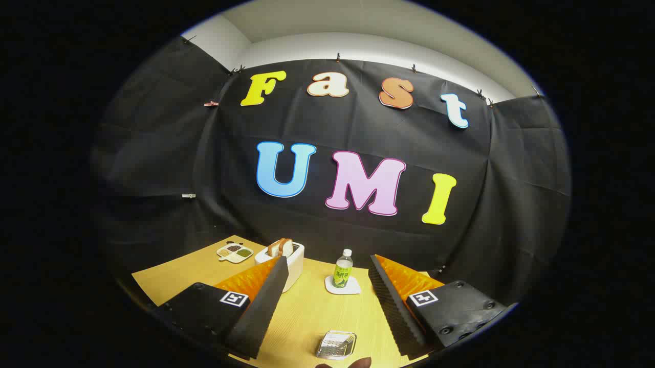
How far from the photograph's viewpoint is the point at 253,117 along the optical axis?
87.3 centimetres

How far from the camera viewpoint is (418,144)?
75.5cm

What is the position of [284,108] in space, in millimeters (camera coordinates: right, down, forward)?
(-279, -553, 839)

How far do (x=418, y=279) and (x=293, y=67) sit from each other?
1.293 metres

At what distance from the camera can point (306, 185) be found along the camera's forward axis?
857 millimetres

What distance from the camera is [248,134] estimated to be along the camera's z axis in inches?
34.87

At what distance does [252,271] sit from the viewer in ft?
0.348

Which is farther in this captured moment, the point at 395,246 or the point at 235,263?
the point at 395,246

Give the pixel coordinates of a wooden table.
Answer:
(307, 317)

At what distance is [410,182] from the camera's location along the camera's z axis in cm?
77.9

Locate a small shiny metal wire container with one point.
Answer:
[336,345]

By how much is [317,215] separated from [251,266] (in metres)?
0.455

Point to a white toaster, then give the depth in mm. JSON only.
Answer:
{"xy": [291, 260], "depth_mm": 553}

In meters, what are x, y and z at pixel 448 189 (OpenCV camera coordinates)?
(0.627, -0.005, 0.754)

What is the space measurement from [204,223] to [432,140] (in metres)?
1.590

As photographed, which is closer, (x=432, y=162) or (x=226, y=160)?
(x=432, y=162)

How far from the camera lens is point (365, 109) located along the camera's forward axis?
30.54 inches

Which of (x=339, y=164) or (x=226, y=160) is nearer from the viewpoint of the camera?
(x=339, y=164)

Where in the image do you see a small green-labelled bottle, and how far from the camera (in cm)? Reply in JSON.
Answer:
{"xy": [343, 269], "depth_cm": 57.0}

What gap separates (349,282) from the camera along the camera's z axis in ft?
2.085

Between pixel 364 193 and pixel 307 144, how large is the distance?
407 millimetres
